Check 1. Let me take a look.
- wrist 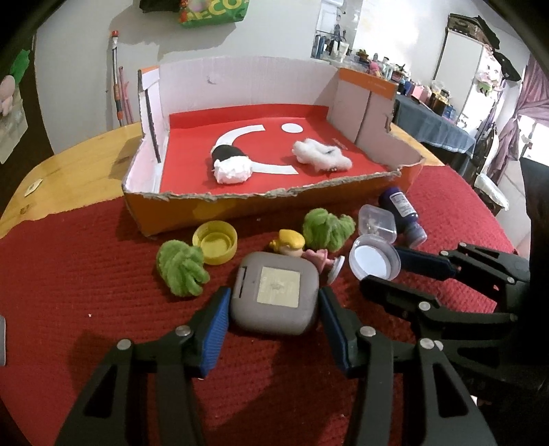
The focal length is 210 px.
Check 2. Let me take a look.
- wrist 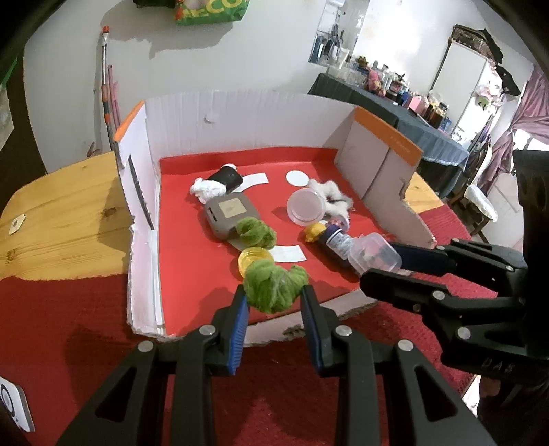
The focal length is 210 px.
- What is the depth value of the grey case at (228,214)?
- 19.5 centimetres.
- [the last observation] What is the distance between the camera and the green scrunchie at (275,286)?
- 10.7 centimetres.
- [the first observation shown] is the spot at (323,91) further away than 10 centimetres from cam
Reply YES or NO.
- YES.
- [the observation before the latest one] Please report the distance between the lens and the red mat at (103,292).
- 11.0 centimetres.
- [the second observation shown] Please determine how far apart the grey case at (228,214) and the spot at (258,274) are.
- 10.1 centimetres.
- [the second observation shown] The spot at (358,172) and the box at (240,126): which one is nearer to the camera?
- The box at (240,126).
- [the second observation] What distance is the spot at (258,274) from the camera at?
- 11.0 centimetres.
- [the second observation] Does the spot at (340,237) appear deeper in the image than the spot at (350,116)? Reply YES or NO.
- NO.
